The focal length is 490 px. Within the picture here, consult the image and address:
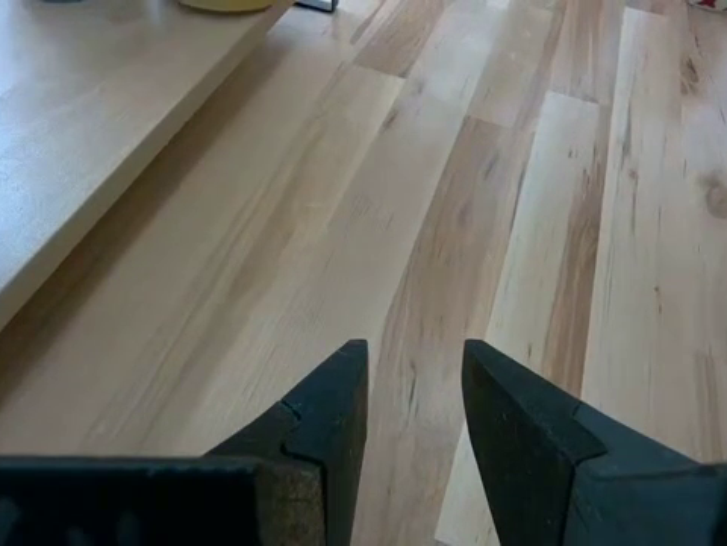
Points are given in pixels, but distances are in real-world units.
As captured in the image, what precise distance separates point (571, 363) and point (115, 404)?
0.186 metres

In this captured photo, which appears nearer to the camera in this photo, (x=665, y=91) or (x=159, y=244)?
(x=159, y=244)

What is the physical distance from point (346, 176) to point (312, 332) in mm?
95

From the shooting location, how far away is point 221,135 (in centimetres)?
27.6

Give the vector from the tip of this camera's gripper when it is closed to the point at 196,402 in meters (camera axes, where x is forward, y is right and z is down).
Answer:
(0.082, -0.078, 0.030)

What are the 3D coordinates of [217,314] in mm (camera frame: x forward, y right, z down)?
(213, -63, 18)

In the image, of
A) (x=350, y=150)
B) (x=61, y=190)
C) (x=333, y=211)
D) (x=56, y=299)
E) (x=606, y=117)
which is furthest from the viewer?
(x=606, y=117)

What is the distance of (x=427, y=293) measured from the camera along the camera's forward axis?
22.5cm

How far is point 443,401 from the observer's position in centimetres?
19.6

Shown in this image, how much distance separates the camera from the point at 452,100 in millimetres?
307

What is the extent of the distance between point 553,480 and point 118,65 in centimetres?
25.4

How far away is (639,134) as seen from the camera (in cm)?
30.1

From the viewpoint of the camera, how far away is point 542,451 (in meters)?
0.067

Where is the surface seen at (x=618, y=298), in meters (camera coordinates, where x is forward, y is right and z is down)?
(0.229, 0.122, 0.012)

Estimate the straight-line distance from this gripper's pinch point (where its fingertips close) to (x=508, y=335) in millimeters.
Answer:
118

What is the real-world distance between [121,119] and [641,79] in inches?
12.91

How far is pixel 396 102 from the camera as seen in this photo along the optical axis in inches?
11.91

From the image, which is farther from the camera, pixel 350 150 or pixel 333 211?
pixel 350 150

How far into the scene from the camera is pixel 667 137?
0.300 metres

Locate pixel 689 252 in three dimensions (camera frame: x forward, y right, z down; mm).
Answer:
(248, 169, -11)

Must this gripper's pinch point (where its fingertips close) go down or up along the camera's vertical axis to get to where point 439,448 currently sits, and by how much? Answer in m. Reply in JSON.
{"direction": "down", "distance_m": 0.047}

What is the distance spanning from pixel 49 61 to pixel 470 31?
0.876 ft

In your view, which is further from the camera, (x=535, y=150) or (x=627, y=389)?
(x=535, y=150)

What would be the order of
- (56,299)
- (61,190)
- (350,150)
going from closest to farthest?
(61,190) < (56,299) < (350,150)

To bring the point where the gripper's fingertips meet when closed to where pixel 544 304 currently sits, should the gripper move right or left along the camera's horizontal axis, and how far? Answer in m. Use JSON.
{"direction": "right", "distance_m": 0.071}

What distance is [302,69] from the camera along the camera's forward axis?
1.036 feet

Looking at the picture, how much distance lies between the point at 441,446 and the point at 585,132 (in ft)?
0.711
